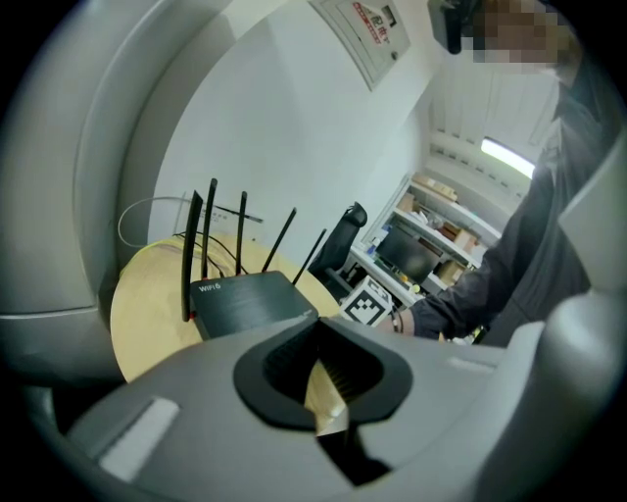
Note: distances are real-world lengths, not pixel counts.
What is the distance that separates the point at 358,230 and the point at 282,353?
4.574 ft

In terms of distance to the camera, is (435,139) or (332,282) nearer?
(332,282)

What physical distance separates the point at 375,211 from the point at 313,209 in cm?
118.1

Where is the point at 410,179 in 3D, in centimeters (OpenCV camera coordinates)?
(117.7, -86.2, 153.5)

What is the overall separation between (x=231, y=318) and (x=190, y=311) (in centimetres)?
7.0

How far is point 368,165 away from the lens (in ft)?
2.515

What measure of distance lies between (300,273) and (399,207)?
1.807 meters

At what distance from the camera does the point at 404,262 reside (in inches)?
59.27

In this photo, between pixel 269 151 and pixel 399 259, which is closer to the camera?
pixel 269 151

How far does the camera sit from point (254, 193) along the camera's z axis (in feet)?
1.635

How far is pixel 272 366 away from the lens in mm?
61

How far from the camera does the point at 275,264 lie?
20.67 inches

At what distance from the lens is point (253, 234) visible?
1.879 ft

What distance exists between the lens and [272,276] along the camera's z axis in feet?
1.221

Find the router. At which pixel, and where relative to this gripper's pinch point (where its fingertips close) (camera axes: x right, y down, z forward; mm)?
(246,299), offset (-140, 42, 152)

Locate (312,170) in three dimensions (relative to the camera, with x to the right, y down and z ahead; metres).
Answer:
(-0.013, -0.339, 0.582)

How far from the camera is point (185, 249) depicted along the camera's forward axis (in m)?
0.140
